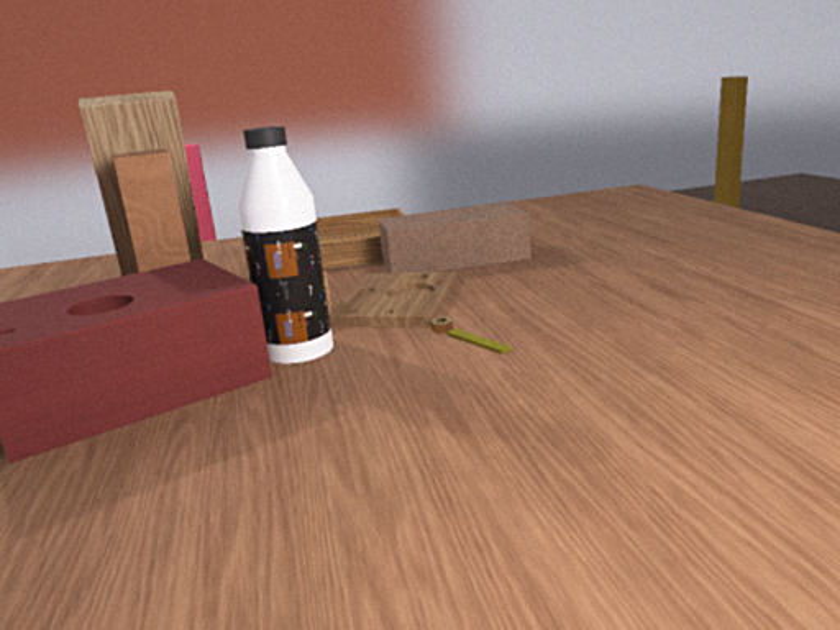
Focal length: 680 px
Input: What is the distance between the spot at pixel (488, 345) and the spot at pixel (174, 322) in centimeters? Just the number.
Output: 22.6
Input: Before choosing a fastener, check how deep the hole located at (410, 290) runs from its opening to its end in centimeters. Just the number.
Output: 0.5
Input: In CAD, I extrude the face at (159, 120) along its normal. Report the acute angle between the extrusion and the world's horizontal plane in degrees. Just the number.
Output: 15
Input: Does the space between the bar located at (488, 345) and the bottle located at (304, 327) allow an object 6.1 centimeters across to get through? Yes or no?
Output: Yes.
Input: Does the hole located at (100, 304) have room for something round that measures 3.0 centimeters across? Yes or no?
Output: Yes.
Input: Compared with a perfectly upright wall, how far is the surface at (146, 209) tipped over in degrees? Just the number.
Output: 0
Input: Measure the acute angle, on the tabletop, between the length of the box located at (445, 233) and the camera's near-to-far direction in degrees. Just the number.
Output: 81
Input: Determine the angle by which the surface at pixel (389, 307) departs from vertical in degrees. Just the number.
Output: 88
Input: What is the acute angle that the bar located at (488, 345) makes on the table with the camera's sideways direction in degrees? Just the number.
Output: 50
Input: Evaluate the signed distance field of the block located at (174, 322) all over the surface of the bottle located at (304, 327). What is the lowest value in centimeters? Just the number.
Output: 1.1
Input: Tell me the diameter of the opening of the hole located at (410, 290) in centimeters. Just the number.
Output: 4.6
